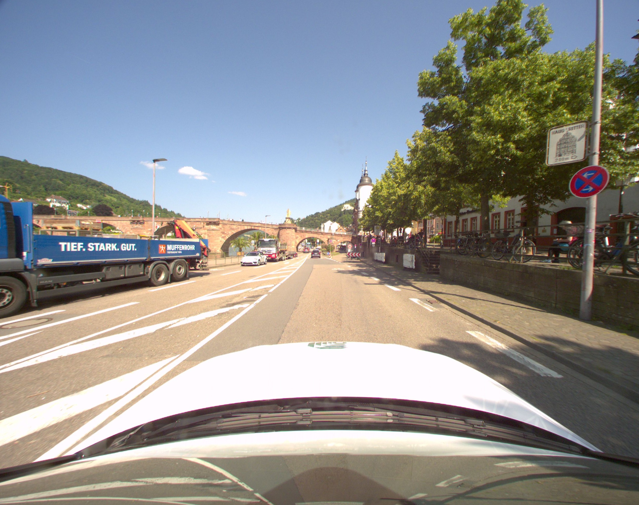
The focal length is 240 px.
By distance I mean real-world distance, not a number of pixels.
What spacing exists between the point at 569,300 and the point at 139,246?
1370 centimetres

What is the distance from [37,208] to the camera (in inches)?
256

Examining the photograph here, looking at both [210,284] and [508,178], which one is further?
[210,284]

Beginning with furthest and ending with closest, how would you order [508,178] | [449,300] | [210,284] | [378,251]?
[378,251]
[210,284]
[508,178]
[449,300]

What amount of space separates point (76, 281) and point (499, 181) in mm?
14788

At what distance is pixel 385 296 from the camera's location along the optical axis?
7444 mm

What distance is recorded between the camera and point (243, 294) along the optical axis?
804 centimetres

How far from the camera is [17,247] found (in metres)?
6.21

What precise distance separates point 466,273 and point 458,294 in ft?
9.45

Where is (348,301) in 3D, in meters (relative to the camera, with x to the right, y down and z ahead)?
(0.72, 1.44, 6.94)

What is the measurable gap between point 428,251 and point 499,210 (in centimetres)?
1771

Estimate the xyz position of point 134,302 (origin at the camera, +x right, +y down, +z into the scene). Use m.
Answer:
(-5.68, 1.52, 7.19)

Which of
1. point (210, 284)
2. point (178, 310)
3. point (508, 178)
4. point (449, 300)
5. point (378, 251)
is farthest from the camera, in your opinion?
point (378, 251)

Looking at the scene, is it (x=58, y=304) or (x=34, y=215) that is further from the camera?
(x=58, y=304)

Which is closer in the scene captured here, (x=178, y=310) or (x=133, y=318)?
(x=133, y=318)

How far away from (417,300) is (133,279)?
10540 millimetres

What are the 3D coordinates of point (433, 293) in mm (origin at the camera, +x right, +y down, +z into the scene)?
(3476, 1327, 7628)

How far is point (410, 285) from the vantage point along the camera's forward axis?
9623 millimetres

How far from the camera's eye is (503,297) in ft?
21.7

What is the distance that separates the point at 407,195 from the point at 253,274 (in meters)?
11.8

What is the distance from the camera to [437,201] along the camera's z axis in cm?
1649

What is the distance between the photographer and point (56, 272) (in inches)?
281

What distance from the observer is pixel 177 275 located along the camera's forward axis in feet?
39.5
